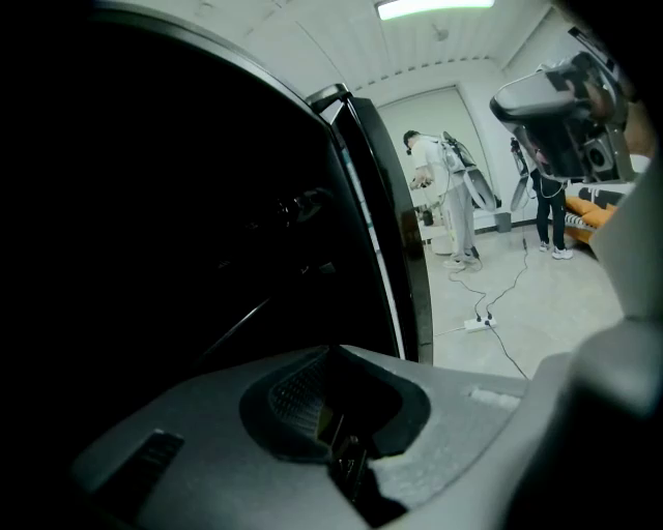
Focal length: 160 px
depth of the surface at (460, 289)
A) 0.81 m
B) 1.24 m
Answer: B) 1.24 m
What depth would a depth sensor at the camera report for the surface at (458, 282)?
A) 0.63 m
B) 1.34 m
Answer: B) 1.34 m
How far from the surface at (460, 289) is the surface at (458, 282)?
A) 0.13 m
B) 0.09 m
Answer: A) 0.13 m
